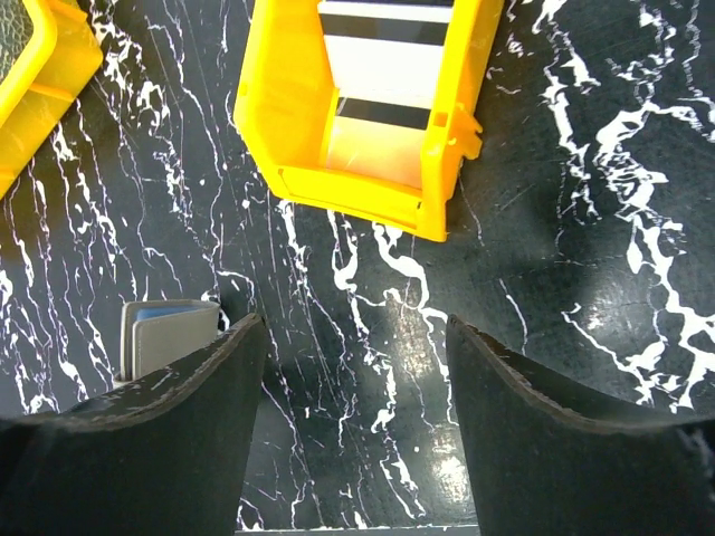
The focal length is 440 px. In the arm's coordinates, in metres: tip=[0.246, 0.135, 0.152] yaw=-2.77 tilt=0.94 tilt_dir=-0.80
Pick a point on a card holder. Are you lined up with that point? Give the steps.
Card holder: pixel (162, 329)
Going straight down, the gripper lands at: (464, 296)
Gap right in the picture ≈ -0.194 m
Gap up in the picture ≈ -0.025 m
Picture right, in the arm's axes = (cos(yaw), sin(yaw)) = (cos(-2.77), sin(-2.77)) = (-0.932, -0.363)
Picture up, in the arm's axes = (-sin(yaw), cos(yaw)) = (0.363, -0.932)
Move = gap right × picture right + gap up × picture up = -0.194 × (-0.932, -0.363) + (-0.025) × (0.363, -0.932) = (0.172, 0.094) m
Target = tip + move = (0.246, 0.135) + (0.172, 0.094) = (0.418, 0.229) m
Distance to move = √(0.172² + 0.094²) = 0.196 m
Lined up (within 0.02 m)? 0.196 ≥ 0.02, so no
